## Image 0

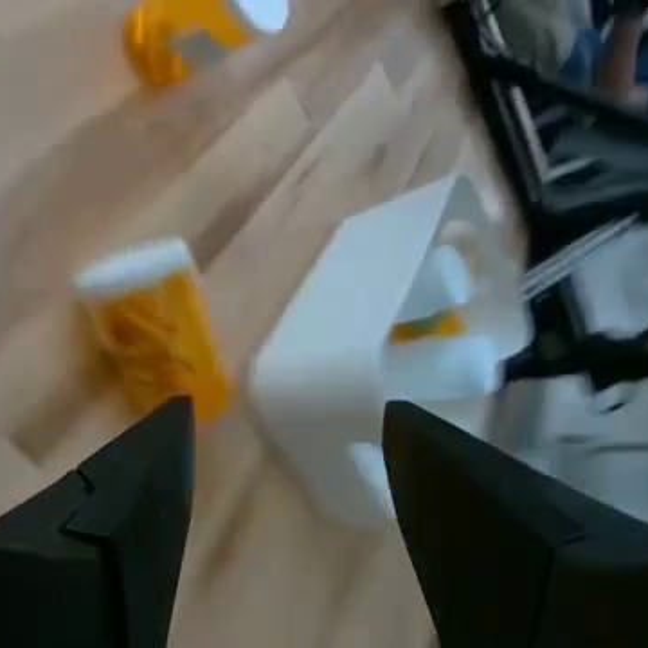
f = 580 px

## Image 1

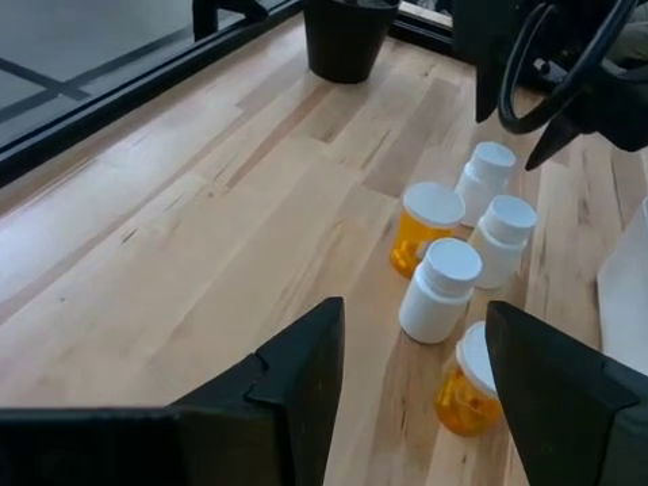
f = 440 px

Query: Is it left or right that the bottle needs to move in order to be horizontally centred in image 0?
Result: right
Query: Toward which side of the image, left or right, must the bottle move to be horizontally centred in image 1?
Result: left
